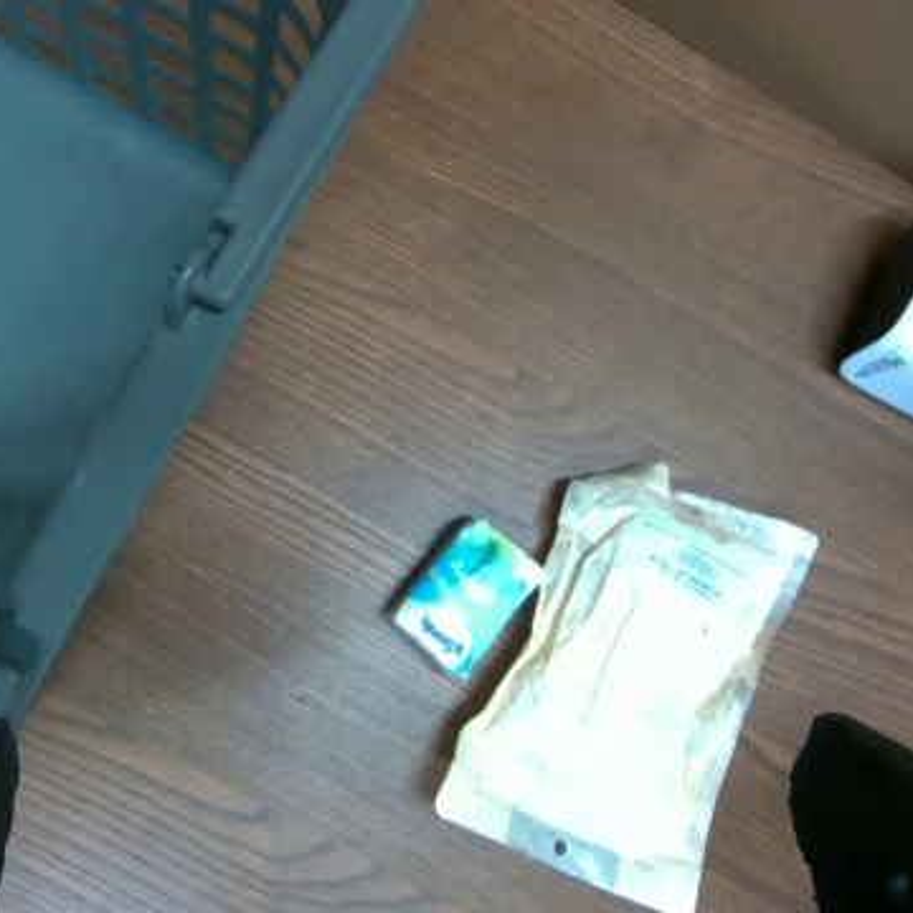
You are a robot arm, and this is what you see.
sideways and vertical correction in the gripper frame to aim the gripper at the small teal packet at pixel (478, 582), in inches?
right: 2 in, down: 7 in
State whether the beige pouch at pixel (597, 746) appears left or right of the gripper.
right
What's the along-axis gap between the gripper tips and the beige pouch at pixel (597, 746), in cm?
25 cm
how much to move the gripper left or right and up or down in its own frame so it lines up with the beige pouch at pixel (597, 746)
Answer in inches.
right: 4 in, down: 10 in
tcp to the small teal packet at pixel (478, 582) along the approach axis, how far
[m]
0.30 m
